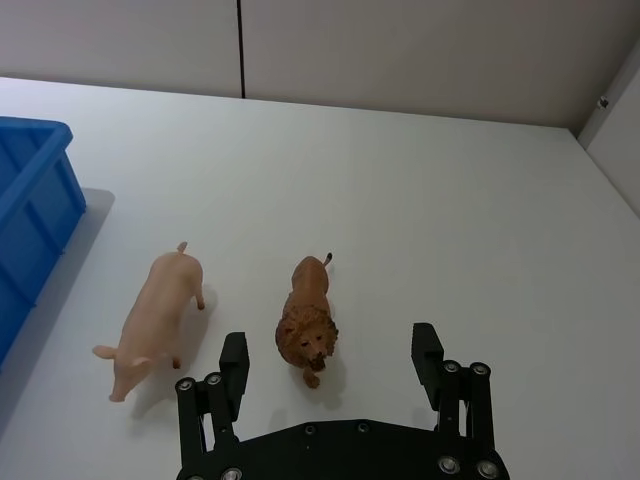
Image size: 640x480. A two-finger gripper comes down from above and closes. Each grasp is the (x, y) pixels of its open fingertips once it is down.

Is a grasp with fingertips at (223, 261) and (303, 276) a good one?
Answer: No

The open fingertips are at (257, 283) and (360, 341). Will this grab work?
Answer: Yes

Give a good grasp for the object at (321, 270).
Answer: [[265, 308], [344, 313]]

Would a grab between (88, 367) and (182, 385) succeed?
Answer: Yes

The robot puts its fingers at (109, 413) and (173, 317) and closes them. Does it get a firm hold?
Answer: No

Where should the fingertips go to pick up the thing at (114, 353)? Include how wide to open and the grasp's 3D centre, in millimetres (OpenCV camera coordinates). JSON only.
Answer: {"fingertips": [[118, 332], [203, 343]], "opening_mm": 53, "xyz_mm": [-97, 60, 243]}

